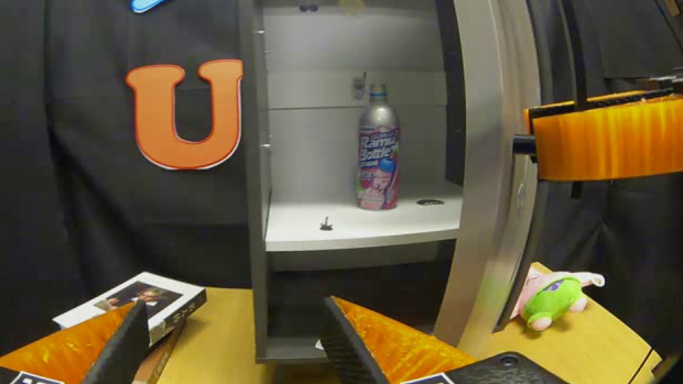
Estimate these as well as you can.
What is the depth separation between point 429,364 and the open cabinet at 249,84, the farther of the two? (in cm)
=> 22.7 centimeters
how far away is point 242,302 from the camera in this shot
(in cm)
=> 78.5 centimeters
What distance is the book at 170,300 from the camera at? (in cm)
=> 56.4 centimeters
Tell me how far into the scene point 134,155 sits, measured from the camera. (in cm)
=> 73.5 centimeters
